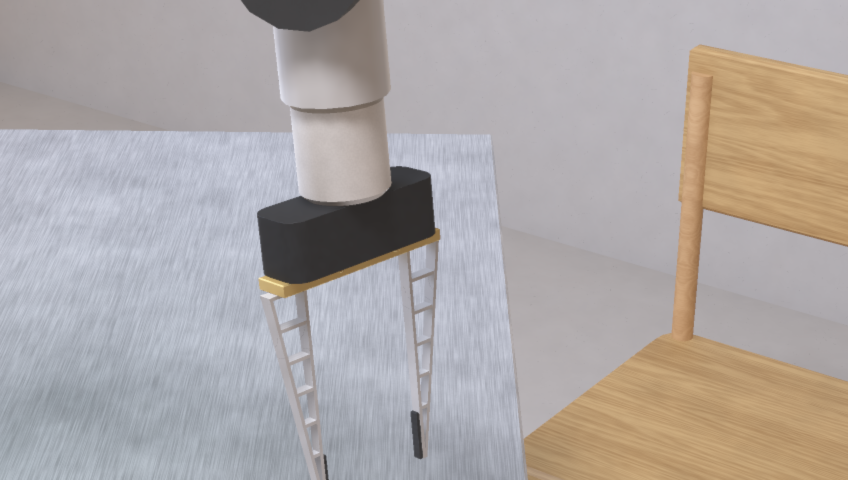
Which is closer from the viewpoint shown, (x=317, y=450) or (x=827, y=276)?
(x=317, y=450)

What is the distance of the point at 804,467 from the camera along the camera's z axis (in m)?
2.007

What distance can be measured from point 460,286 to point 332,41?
55.2 cm

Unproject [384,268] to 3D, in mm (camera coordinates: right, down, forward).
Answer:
(-30, 21, 1322)

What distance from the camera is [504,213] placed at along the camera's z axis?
3764mm

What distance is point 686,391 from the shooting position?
2.167m

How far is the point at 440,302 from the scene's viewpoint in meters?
1.270

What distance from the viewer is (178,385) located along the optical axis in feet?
3.781

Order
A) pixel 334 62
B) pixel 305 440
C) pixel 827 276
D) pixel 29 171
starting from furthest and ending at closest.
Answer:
pixel 827 276
pixel 29 171
pixel 305 440
pixel 334 62

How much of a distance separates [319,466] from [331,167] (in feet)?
0.479

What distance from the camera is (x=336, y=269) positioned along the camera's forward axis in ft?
2.598

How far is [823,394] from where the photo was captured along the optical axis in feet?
7.100

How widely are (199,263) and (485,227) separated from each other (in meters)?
0.229

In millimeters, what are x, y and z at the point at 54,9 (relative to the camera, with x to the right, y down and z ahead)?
(-917, -572, 4386)

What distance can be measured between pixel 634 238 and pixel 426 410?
2755mm

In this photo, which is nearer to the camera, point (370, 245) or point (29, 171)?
point (370, 245)

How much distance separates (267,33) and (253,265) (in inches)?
107.22

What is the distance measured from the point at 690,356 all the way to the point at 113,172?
991 mm

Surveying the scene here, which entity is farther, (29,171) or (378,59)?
(29,171)

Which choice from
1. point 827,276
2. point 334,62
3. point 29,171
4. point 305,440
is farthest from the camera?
point 827,276

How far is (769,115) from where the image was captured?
2.121m

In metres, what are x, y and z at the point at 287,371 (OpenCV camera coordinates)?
(-0.062, 0.060, 0.801)

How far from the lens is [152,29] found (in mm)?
4207
